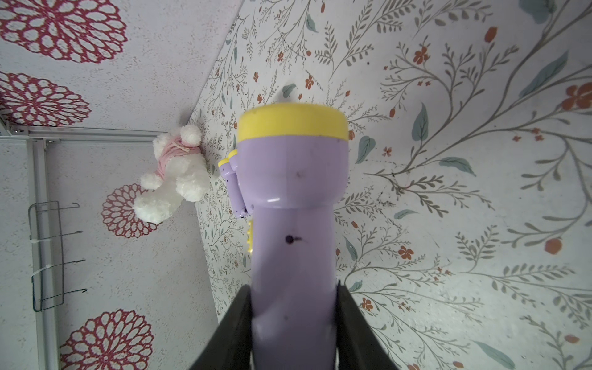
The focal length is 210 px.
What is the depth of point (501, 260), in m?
0.167
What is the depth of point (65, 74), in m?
0.465
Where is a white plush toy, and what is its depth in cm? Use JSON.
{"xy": [179, 180], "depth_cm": 47.8}
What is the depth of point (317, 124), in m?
0.074
